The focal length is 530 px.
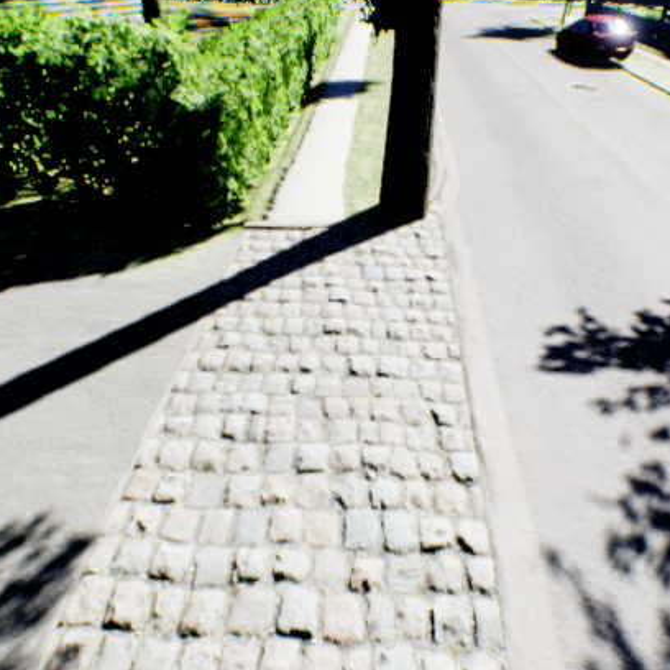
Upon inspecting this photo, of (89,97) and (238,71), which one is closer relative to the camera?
(89,97)

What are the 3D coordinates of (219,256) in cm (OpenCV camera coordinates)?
(-177, -121, 816)

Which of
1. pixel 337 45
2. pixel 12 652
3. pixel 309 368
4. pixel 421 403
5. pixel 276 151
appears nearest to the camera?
pixel 12 652

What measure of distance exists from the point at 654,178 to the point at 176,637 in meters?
12.6

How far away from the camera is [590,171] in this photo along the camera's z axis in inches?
458

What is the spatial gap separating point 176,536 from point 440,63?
22.6m

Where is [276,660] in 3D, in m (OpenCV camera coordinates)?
(-0.39, 2.19, 3.57)

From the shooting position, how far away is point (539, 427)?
536 centimetres

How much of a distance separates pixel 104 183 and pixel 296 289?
3338 mm

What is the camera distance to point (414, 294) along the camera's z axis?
731cm

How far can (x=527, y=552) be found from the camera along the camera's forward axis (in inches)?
167

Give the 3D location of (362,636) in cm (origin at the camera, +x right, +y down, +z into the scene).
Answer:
(20, 211, 370)

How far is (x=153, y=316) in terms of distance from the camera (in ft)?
22.6

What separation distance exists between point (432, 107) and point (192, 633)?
776cm

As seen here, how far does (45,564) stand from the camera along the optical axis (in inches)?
165

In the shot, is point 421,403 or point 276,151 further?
point 276,151

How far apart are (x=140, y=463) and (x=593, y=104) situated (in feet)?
58.8

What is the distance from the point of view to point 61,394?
5.70 meters

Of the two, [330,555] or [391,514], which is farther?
[391,514]

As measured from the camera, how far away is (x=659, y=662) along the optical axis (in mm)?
3596

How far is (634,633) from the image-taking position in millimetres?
3753

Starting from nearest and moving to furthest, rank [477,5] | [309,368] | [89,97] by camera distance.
1. [309,368]
2. [89,97]
3. [477,5]

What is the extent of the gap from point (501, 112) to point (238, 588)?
15593 millimetres
